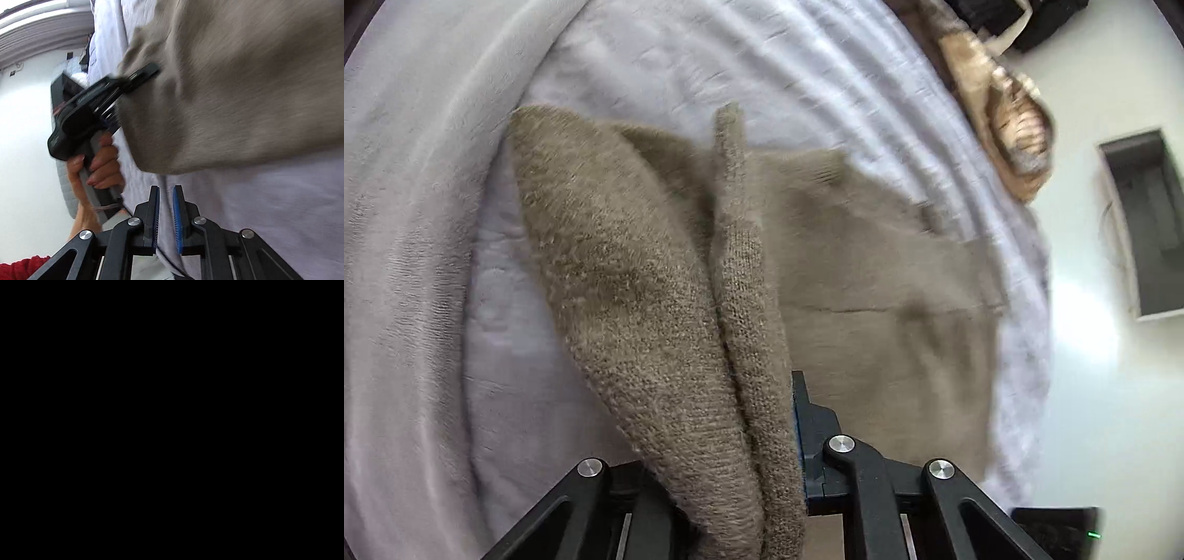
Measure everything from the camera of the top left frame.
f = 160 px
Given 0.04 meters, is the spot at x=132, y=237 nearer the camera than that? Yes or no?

no

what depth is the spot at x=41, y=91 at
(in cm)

Depth: 115.5 centimeters.

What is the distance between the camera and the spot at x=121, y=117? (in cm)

Around 17.8 centimeters.

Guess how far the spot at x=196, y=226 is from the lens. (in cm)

I'd estimate 7.1 centimeters.

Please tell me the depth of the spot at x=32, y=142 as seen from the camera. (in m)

Depth: 1.023 meters.

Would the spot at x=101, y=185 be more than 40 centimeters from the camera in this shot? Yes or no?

no

